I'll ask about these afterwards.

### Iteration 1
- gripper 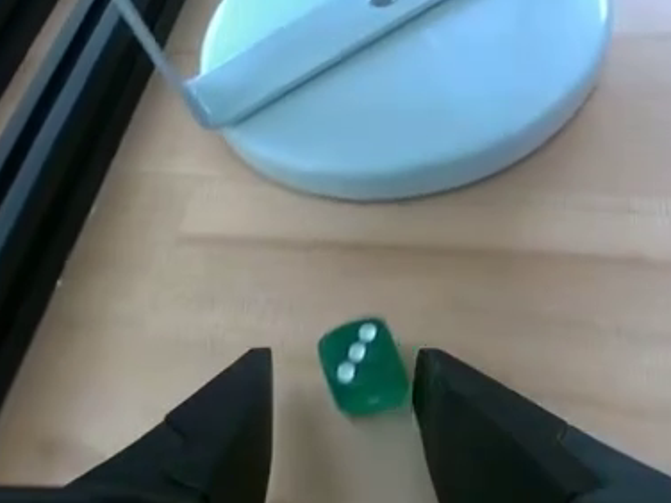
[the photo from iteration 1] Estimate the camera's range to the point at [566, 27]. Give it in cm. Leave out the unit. 13

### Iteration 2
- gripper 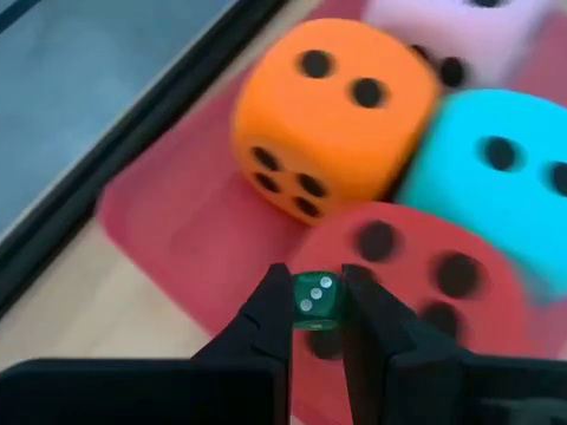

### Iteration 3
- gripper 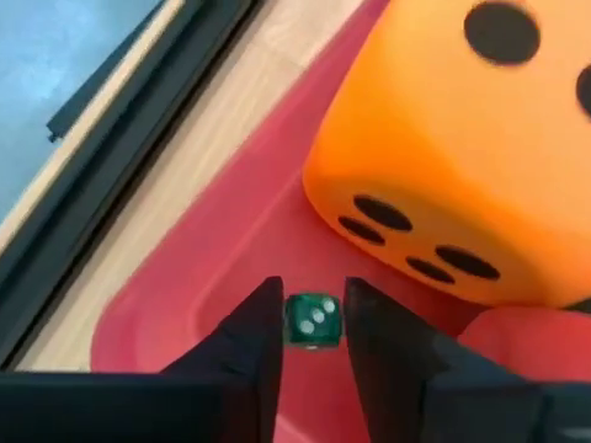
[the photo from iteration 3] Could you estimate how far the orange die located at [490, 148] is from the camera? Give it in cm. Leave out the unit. 8
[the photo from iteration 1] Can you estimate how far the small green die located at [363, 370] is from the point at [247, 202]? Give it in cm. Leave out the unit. 5
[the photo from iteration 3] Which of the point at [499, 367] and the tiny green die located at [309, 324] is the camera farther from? tiny green die located at [309, 324]
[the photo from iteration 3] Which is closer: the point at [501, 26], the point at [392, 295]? point at [501, 26]
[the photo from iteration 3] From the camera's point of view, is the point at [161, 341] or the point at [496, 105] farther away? point at [161, 341]
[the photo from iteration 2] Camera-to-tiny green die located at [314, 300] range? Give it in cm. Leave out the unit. 9
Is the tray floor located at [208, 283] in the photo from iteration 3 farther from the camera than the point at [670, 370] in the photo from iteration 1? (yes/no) yes
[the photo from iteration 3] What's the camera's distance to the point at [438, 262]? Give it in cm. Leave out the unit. 11
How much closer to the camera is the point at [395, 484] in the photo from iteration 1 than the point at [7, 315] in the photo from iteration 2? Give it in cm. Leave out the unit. 10
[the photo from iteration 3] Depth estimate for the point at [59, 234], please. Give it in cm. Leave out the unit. 14
